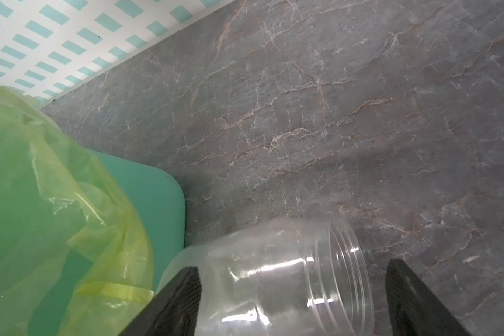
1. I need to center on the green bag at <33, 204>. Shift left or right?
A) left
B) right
A
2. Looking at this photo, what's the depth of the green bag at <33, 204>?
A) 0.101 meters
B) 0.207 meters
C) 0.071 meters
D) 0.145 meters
D
